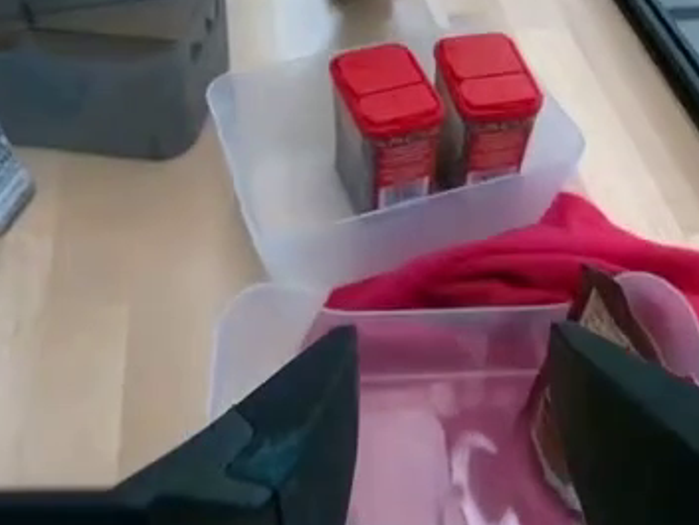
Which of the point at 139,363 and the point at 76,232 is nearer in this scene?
the point at 139,363

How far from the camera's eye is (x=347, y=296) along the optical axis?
0.32m

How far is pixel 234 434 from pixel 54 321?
1.072ft

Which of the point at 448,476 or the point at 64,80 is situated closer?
the point at 448,476

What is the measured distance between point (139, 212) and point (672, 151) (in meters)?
0.35

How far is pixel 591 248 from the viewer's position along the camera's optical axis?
0.32 meters

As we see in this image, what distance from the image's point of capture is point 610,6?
531 mm

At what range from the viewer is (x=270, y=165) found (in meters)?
0.43

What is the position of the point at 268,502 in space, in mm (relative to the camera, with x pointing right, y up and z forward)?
(-7, -21, 57)

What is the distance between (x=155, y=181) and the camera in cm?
42.1

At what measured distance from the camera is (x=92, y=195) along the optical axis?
41.4 cm

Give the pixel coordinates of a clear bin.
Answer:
(412,389)

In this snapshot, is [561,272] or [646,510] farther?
[561,272]

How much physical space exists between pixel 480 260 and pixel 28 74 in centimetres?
28.5

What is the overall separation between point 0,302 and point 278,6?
1.043 ft

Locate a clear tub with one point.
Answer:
[264,151]

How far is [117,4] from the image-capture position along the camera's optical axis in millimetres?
489

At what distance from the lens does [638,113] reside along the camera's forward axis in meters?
0.45

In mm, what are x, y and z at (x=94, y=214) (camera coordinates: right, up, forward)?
(-156, 30, 404)
